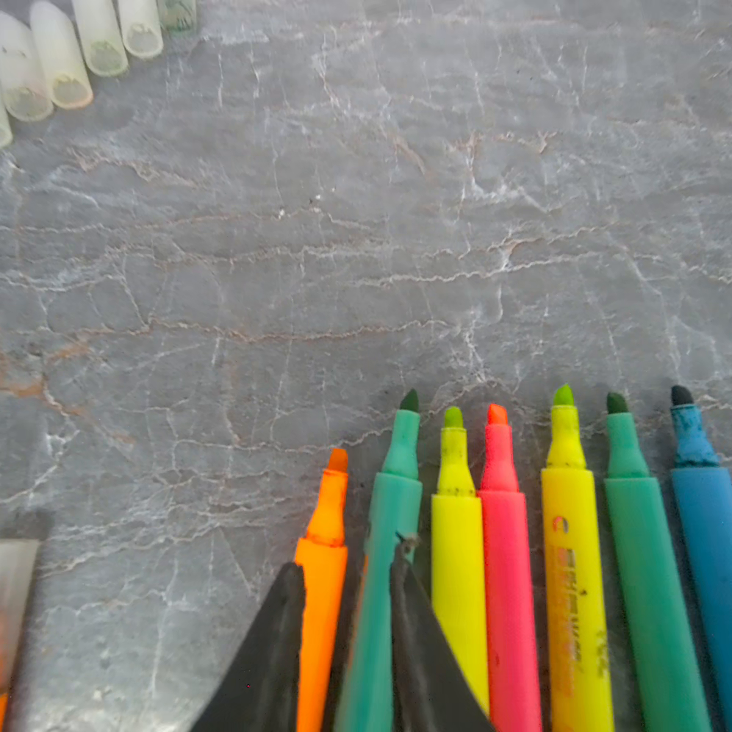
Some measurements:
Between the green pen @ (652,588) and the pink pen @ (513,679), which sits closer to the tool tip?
pink pen
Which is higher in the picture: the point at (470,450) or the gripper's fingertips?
the point at (470,450)
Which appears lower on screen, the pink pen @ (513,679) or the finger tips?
the pink pen @ (513,679)
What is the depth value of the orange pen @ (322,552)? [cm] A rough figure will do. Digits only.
12
